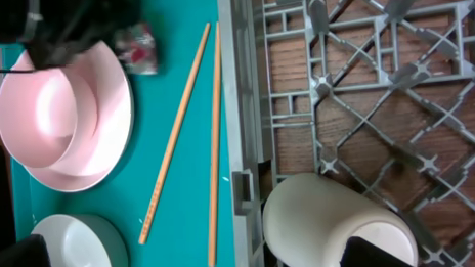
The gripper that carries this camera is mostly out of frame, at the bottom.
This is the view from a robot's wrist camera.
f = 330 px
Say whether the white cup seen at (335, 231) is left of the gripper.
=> no
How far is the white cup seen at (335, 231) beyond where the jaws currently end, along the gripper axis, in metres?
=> Looks like 0.072 m.
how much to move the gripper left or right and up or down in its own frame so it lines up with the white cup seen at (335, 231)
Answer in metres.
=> It's 0.078 m to the right and 0.054 m down.
